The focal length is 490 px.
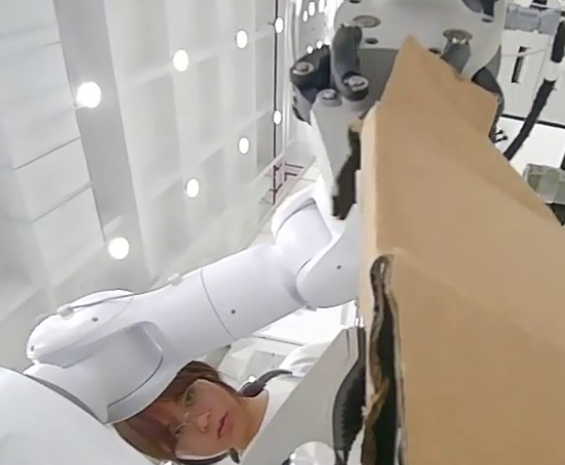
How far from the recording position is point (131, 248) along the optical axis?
5.489 metres

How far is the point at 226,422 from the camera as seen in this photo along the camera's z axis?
83.0cm

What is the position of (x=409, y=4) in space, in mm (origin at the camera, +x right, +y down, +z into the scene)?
(53, -96, 215)

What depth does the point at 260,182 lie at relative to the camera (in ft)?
24.288

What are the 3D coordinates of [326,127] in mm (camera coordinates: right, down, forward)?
(15, -36, 182)

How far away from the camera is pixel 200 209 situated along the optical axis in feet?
21.254

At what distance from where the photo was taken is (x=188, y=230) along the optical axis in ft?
20.723

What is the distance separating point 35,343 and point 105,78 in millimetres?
4865

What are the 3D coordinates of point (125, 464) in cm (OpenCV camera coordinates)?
(-13.0, 18.8, 39.9)

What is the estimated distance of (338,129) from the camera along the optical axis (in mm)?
180

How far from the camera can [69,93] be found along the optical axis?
191.32 inches

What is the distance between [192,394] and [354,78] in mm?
747

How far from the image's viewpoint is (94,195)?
5211 millimetres

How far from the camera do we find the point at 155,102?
5.625m

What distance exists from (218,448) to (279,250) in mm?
484

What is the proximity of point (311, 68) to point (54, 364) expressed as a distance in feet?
1.470

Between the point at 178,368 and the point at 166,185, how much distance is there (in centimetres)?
546.4
